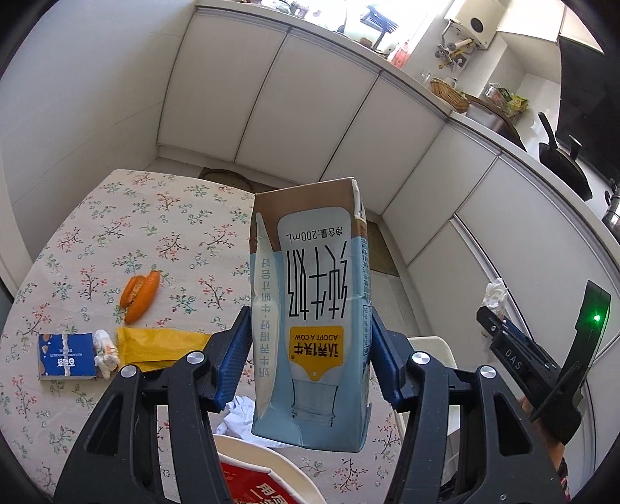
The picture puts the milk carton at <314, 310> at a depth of 9 centimeters.
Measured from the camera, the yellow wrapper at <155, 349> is 22 centimeters away.
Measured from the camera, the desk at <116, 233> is 30 centimeters away.
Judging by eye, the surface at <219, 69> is 67 centimeters from the camera.
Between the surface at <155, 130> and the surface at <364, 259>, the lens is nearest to the surface at <364, 259>.
